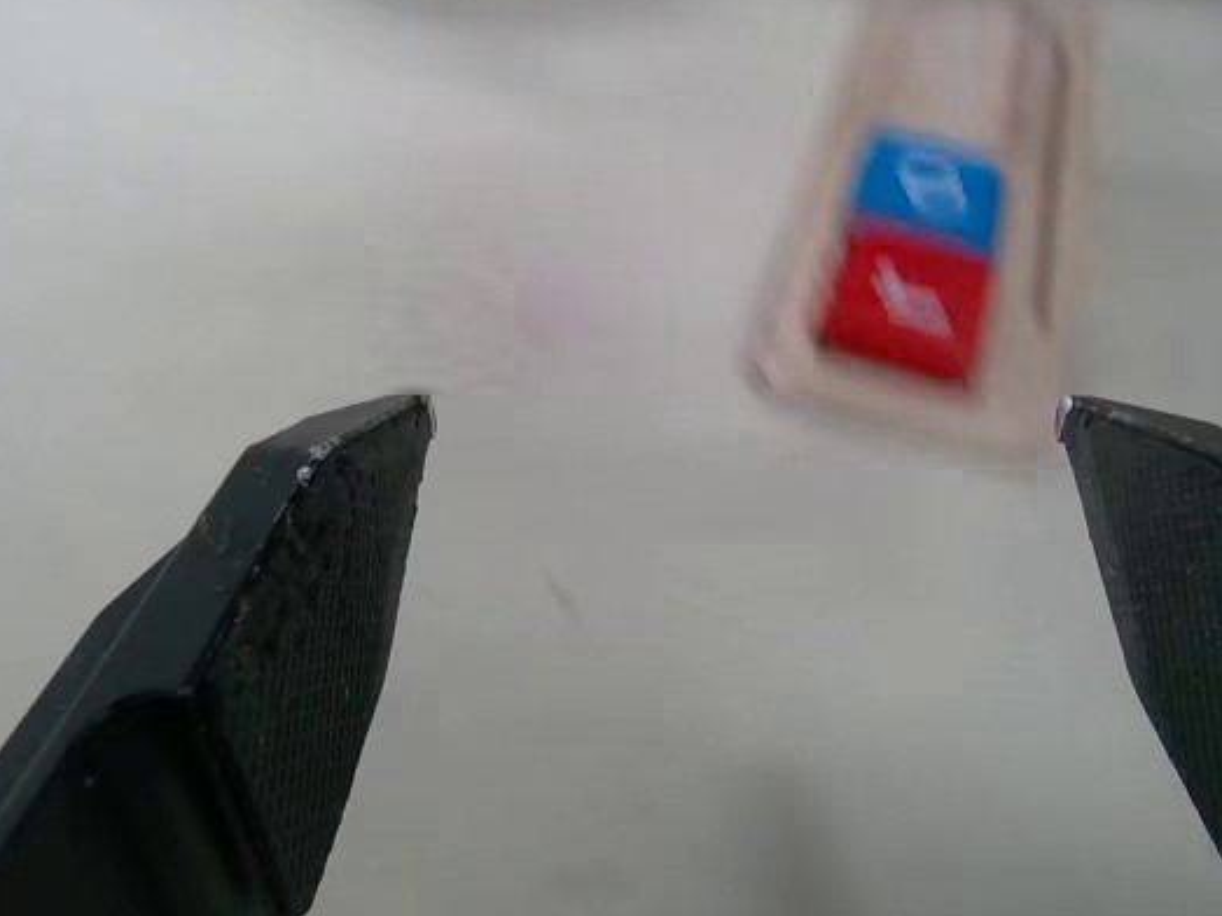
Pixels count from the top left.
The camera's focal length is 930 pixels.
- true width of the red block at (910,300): 1.2 inches
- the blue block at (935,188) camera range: 8.2 inches
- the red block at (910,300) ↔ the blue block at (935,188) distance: 1.5 inches
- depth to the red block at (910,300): 7.3 inches
